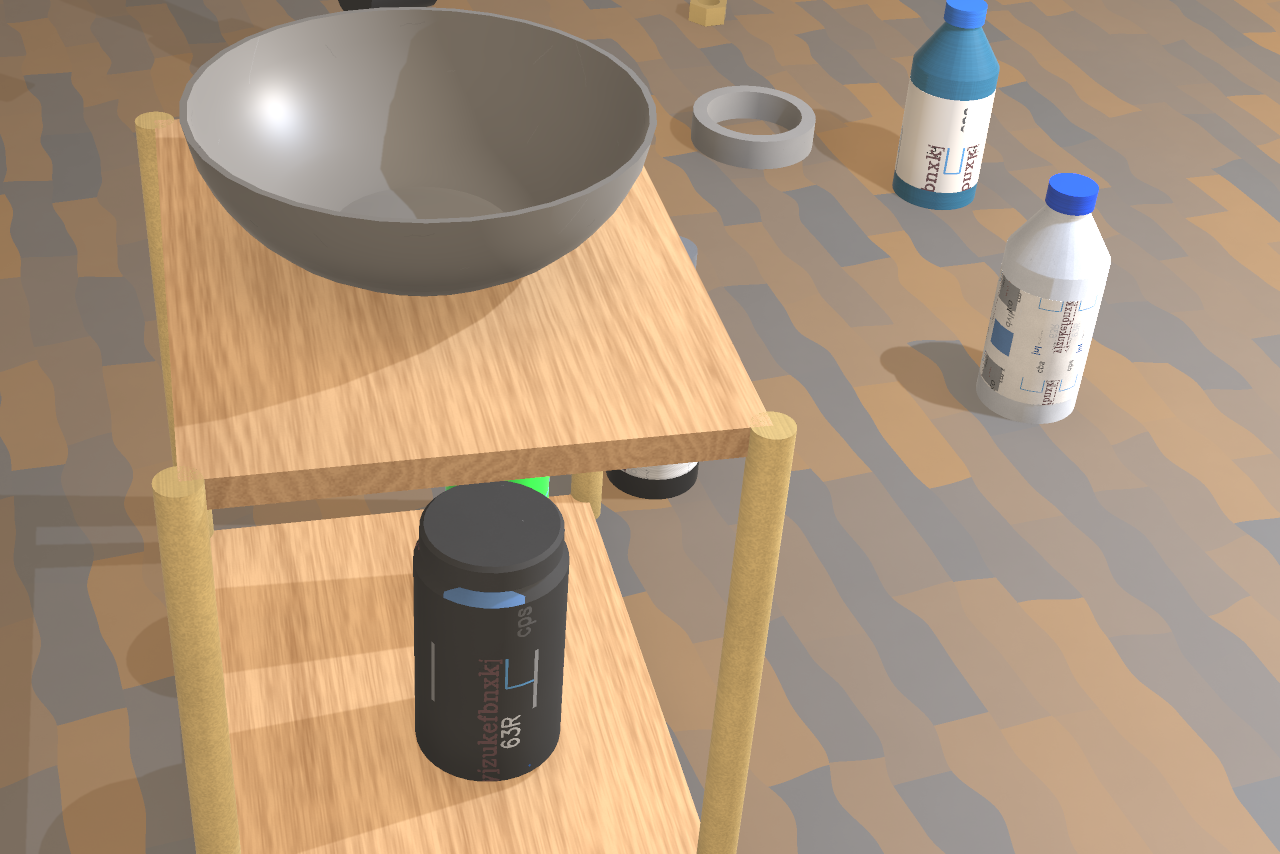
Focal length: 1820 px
please estimate depth for the bowl at x=418, y=144 Approximately 83.0 cm
Between the surface at x=569, y=688 and the bottle at x=947, y=111, which is nearer the lens? The surface at x=569, y=688
Guess how far the surface at x=634, y=477 is from the lens. Approximately 107.4 cm
